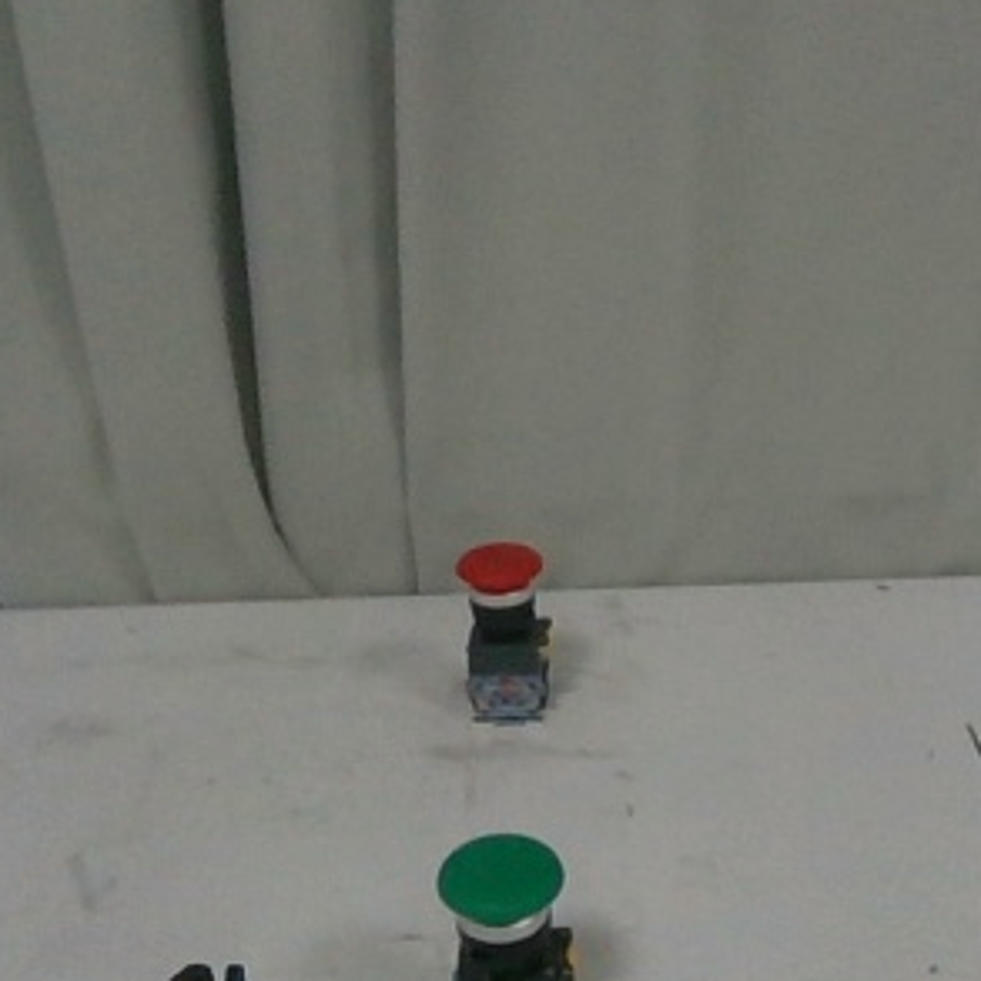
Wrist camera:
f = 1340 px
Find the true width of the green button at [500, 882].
roughly 3.7cm
